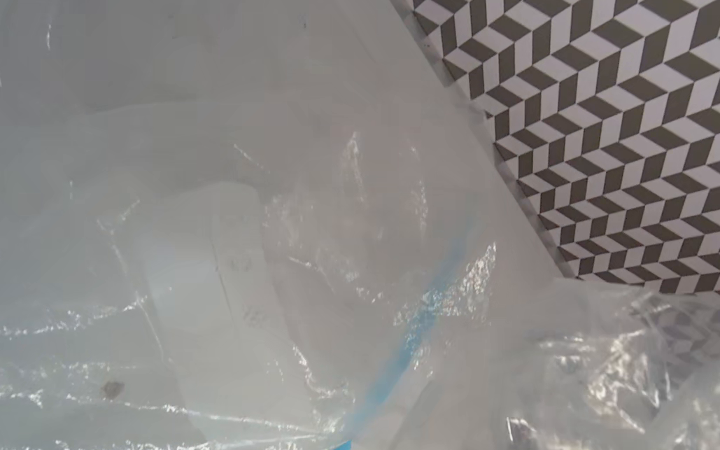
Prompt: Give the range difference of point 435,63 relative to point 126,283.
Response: 20.8 cm

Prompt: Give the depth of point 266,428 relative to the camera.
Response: 32.8 cm

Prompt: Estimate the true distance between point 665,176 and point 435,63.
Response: 24.7 cm

